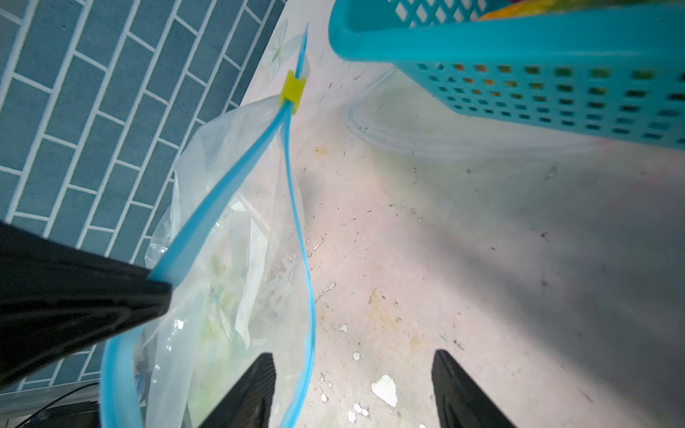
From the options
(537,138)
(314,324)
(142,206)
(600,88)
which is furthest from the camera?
(142,206)

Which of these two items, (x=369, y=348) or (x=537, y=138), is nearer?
(x=537, y=138)

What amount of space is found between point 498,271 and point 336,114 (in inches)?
8.96

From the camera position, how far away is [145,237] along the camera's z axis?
51.5 centimetres

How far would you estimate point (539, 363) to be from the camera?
12.6cm

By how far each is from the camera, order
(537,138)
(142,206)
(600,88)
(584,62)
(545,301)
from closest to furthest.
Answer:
1. (584,62)
2. (600,88)
3. (545,301)
4. (537,138)
5. (142,206)

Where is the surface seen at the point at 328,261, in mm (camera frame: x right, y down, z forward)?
(-13, 45, 240)

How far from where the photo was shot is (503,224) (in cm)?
15.5

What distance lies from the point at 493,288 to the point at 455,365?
0.290 ft

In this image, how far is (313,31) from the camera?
0.38 metres

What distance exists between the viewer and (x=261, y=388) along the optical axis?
0.260 ft

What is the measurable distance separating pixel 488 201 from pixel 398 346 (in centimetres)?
11.7

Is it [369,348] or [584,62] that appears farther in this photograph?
[369,348]

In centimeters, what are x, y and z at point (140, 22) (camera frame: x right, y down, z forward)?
(-31.5, -27.9, 40.4)

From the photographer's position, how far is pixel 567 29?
0.07 m

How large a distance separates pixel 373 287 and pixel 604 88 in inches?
6.63

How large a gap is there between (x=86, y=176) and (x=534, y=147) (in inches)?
24.40

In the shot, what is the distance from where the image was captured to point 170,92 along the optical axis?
45.7 centimetres

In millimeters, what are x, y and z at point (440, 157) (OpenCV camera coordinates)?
(79, -41, 194)

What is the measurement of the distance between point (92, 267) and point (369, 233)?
0.17 meters

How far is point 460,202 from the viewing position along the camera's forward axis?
0.18 metres

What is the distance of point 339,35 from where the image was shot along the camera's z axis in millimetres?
135

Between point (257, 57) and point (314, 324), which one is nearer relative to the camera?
point (314, 324)
